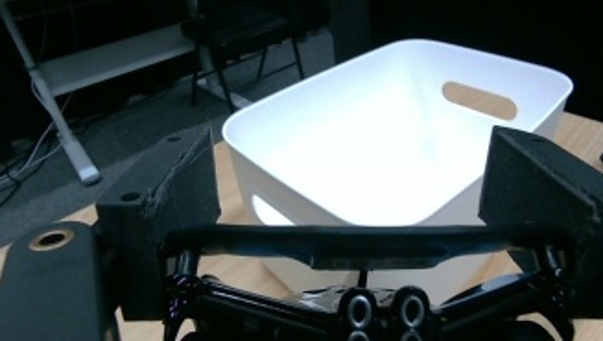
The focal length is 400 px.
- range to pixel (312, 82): 369 millimeters
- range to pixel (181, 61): 2194 millimeters
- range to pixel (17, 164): 1770 millimeters
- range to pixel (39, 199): 1572 millimeters
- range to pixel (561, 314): 76 millimeters
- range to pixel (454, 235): 71 millimeters
